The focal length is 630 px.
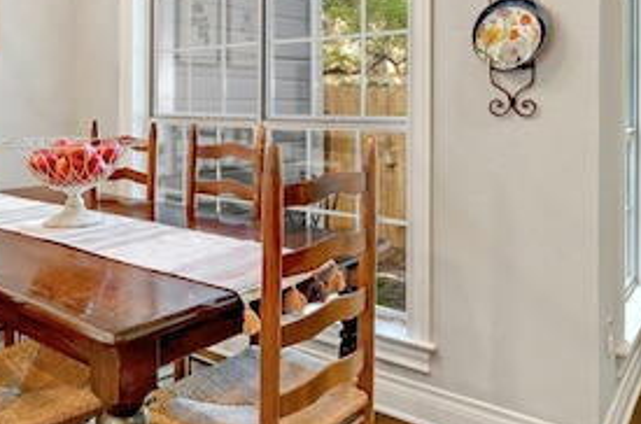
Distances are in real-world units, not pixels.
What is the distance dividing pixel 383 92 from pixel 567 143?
80cm

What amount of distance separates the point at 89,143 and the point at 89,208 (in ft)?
1.53

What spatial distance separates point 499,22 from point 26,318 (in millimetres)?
1598

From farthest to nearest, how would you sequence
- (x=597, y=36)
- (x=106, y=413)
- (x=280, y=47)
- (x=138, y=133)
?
(x=138, y=133), (x=280, y=47), (x=597, y=36), (x=106, y=413)

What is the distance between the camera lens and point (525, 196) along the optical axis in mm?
2075

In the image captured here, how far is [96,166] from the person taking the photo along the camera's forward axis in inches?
72.1

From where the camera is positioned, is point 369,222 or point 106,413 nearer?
point 106,413

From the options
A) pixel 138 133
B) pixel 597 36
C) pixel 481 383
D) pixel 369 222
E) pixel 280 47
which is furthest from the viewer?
pixel 138 133

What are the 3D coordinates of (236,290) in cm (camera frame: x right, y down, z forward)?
(-19, 16, 141)

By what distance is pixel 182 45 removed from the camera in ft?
10.6

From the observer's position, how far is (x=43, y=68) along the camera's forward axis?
3421 mm

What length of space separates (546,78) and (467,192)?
47cm

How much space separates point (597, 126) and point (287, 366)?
3.76 feet

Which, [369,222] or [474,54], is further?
[474,54]

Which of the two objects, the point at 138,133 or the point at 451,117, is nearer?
the point at 451,117

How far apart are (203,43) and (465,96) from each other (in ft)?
5.11

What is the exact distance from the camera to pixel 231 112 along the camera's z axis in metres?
3.07

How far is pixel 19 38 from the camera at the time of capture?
10.8ft

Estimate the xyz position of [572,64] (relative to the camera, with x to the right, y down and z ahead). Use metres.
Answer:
(0.78, -0.47, 1.92)

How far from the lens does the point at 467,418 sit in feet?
7.58

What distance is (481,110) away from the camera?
2116 millimetres

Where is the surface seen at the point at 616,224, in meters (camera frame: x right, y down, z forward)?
(1.00, 0.02, 2.20)

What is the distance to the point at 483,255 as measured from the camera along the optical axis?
86.4 inches
